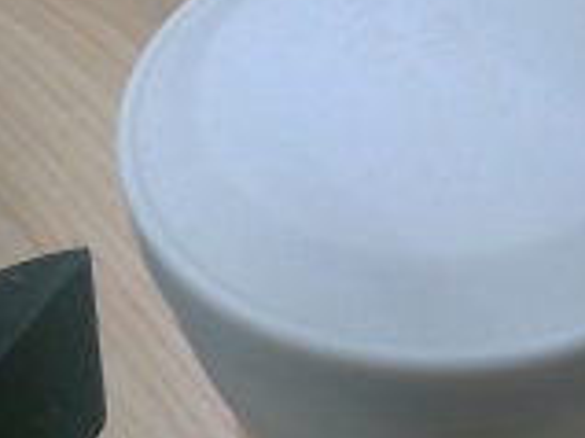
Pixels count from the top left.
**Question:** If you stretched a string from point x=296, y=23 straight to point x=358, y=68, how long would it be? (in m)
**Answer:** 0.011

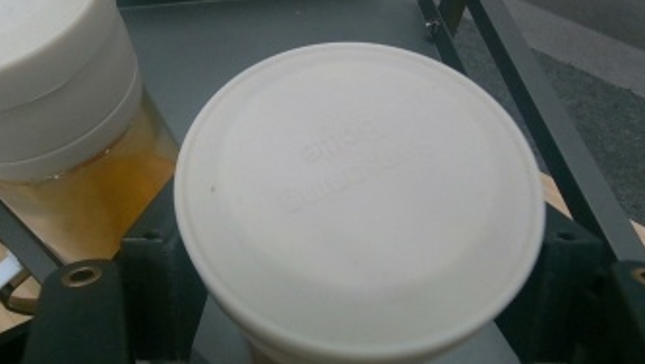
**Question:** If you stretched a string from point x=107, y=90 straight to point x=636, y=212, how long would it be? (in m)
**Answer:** 1.299

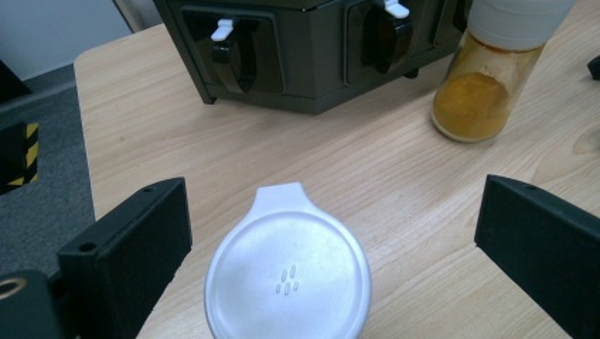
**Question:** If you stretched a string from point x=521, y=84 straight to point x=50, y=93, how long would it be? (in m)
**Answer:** 1.876

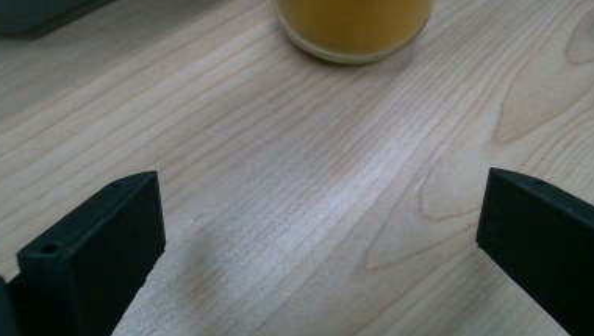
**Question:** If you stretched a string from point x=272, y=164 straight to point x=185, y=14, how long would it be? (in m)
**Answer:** 0.101

